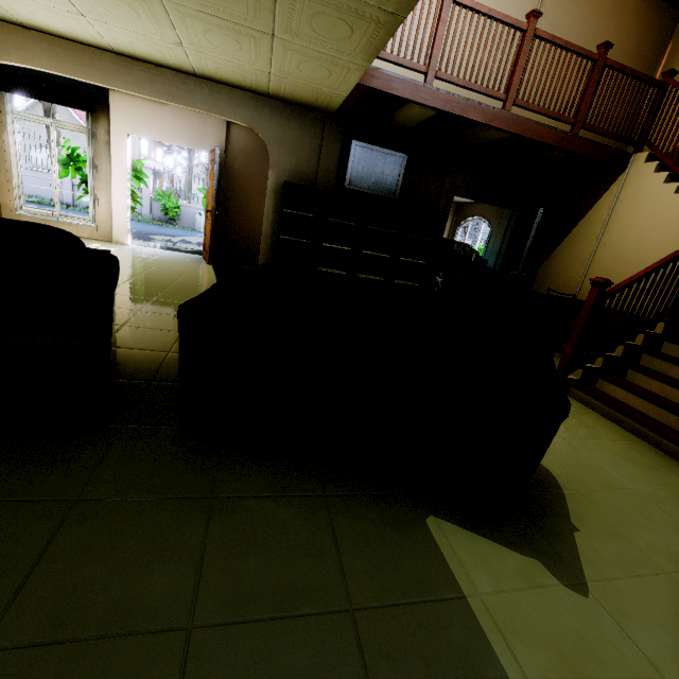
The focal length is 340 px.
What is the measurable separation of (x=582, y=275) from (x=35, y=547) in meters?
6.97

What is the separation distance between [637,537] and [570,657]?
3.12 feet

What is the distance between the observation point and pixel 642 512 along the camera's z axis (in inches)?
75.2

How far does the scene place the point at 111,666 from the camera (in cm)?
89

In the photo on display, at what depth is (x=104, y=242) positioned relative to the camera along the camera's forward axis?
6926 millimetres

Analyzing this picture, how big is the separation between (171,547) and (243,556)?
26 centimetres

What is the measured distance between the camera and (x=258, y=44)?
11.6 ft

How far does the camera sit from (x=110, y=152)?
258 inches

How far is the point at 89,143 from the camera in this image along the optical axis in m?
6.45

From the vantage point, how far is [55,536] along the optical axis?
1.18 m

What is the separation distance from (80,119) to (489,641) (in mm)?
33858

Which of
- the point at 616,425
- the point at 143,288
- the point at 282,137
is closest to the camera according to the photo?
the point at 616,425

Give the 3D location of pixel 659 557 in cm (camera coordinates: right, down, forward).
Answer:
(152, 104, 162)

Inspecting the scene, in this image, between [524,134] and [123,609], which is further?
[524,134]

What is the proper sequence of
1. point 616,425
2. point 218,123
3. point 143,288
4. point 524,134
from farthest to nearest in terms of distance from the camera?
point 218,123 → point 524,134 → point 143,288 → point 616,425

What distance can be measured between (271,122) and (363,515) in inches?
222

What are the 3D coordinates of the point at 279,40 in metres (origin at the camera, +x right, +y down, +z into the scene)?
(-0.60, -2.98, 3.39)

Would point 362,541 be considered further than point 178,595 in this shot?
Yes

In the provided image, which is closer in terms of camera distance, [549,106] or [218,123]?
[549,106]

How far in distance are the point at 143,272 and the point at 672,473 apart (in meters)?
6.27

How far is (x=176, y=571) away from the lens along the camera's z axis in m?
1.14

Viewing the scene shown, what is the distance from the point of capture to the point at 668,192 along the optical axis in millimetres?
4555

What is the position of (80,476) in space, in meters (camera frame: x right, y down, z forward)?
(-1.09, 0.58, 1.43)
